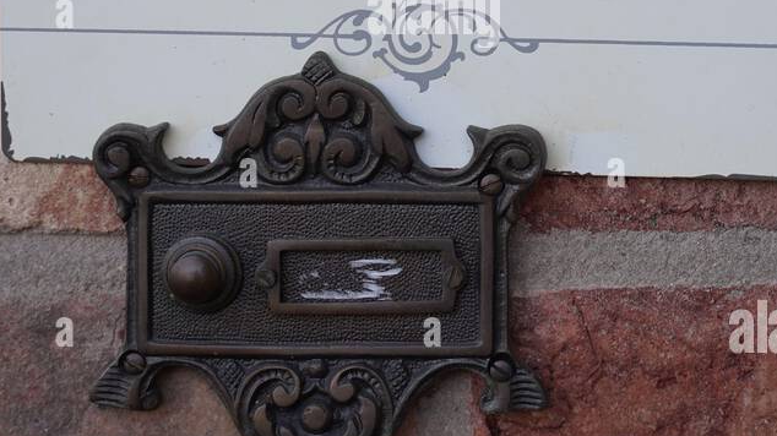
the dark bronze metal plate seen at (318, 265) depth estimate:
11 inches.
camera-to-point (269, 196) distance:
11 inches.
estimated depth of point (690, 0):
11 inches.
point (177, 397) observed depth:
11 inches.
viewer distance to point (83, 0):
11 inches.
